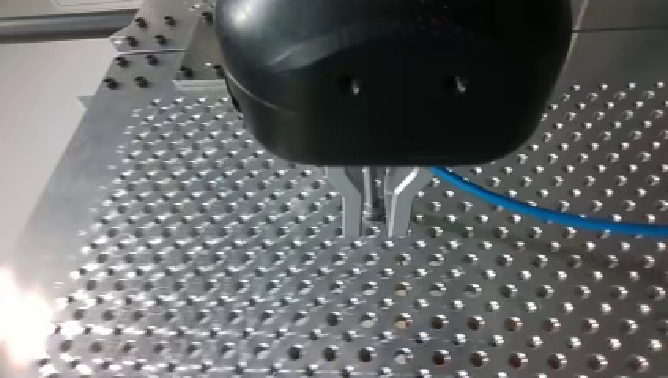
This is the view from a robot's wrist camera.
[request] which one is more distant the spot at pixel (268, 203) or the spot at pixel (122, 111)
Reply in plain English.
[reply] Probably the spot at pixel (122, 111).
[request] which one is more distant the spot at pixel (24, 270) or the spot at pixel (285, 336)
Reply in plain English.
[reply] Probably the spot at pixel (24, 270).
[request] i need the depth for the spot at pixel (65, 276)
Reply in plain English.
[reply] Depth: 319mm.
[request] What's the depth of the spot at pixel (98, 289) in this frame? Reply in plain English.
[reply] The camera is 310mm from the spot at pixel (98, 289).
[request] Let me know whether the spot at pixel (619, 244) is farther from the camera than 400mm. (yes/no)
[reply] No
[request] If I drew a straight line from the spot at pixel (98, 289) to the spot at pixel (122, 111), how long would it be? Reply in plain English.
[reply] Around 170mm, point to point.
